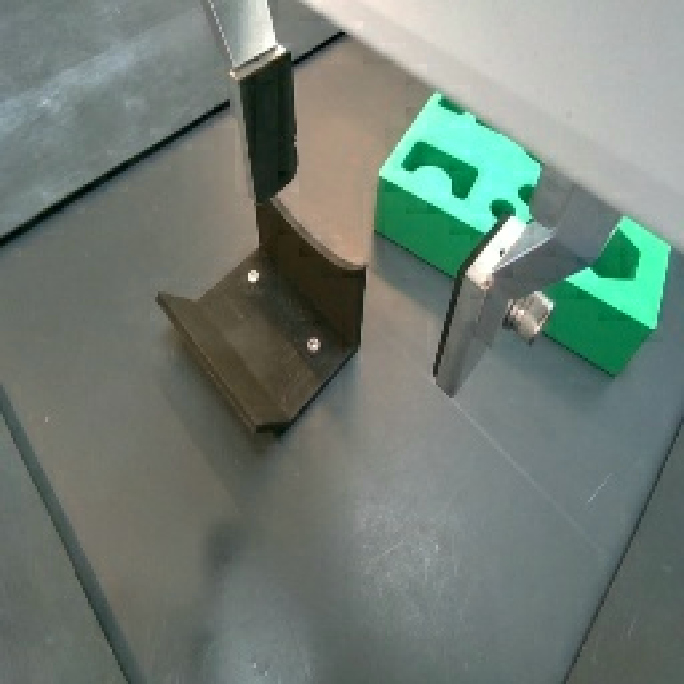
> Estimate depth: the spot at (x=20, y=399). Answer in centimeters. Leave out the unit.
31.8
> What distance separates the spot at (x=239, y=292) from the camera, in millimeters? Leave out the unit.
357
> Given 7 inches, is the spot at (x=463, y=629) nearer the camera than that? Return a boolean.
False
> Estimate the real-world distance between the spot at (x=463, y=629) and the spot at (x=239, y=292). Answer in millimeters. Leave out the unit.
252
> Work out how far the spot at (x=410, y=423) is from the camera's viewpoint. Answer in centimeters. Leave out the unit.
31.6
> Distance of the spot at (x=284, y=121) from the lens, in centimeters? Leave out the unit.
15.8
